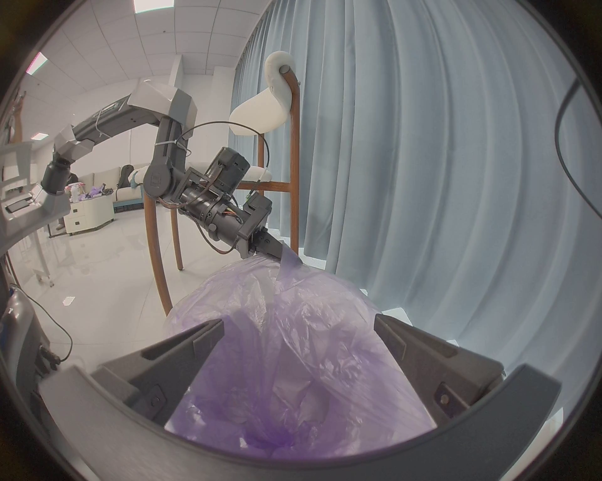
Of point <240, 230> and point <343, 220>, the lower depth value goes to point <240, 230>.
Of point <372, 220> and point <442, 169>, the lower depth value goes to point <442, 169>.
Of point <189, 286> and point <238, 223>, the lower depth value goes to point <238, 223>.
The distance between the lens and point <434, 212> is 34.6cm.
